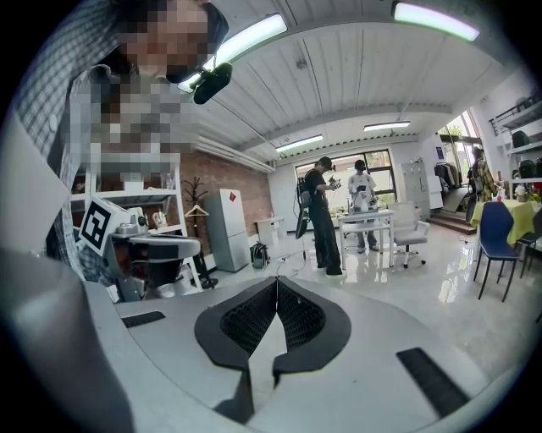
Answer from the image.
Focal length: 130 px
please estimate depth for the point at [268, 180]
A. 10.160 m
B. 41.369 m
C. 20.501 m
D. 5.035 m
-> D.
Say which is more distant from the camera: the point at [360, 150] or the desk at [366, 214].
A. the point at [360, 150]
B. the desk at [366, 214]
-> A.
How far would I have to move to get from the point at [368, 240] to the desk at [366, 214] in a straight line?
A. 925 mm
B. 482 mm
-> A.
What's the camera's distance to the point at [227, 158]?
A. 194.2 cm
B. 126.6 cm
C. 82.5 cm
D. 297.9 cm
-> D.
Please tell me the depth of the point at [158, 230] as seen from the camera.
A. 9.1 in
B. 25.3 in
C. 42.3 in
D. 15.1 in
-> C.
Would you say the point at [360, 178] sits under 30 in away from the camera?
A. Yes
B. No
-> B.
